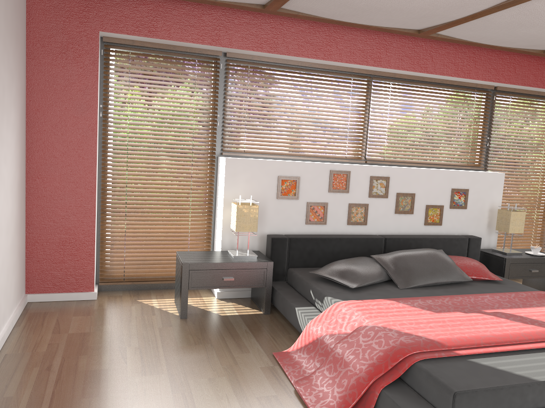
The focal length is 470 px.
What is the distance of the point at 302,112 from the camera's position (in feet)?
14.3

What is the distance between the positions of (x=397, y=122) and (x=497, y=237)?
158 centimetres

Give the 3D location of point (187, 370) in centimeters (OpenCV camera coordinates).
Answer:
(-49, 96, 271)

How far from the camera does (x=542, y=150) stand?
5.27 meters

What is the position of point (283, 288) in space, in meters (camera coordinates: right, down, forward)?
(0.09, 0.68, 3.78)

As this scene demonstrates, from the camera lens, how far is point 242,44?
3921 millimetres

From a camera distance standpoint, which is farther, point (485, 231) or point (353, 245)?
point (485, 231)

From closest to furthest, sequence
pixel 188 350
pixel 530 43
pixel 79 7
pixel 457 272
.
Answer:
1. pixel 188 350
2. pixel 79 7
3. pixel 457 272
4. pixel 530 43

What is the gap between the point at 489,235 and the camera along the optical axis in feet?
15.9

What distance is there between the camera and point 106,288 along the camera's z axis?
404 centimetres

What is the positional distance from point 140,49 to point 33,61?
32.0 inches

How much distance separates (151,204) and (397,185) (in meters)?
2.25

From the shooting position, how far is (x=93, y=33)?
3.57 meters

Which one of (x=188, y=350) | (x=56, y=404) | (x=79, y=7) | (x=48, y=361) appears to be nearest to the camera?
(x=56, y=404)

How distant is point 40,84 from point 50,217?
3.28 ft

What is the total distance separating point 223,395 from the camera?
8.06ft

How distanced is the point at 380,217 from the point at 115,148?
7.97 feet

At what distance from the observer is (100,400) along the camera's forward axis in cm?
233

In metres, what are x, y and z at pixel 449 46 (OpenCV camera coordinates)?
(1.70, -1.52, 4.53)

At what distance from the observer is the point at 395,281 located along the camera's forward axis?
359cm

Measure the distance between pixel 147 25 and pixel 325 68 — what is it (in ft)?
5.29

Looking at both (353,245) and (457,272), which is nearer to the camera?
(457,272)

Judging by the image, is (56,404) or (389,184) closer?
(56,404)
